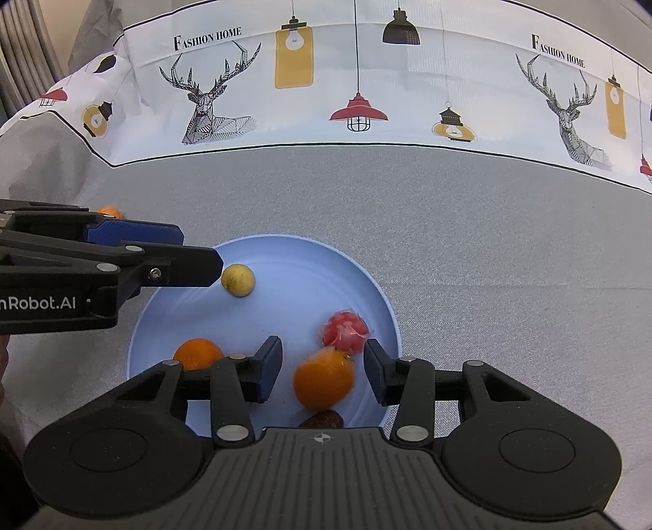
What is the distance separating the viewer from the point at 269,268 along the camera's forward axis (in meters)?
0.253

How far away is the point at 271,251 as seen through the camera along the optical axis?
0.833ft

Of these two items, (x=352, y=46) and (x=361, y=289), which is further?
(x=352, y=46)

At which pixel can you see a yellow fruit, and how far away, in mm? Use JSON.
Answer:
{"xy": [238, 279], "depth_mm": 234}

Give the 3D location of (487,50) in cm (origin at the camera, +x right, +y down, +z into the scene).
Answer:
(26.2, -35.2, 33.7)

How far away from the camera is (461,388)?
79 mm

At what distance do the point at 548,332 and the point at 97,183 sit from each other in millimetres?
619

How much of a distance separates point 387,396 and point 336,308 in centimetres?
13.8

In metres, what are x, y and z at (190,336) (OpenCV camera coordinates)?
(-0.106, 0.052, 0.227)

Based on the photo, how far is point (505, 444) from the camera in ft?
0.154

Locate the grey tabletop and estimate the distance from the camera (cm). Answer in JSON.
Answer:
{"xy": [489, 245], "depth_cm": 26.2}

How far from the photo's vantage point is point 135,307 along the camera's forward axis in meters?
0.252

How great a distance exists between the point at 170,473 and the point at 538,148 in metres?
0.522

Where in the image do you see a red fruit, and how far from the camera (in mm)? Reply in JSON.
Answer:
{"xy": [345, 331], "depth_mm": 198}

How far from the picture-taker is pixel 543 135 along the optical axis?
0.359 meters

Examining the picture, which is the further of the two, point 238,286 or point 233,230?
point 233,230

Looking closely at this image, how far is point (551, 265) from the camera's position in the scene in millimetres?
241

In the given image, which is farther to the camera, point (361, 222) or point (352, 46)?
point (352, 46)

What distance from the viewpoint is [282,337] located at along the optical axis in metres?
0.224

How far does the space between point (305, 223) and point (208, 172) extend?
169mm
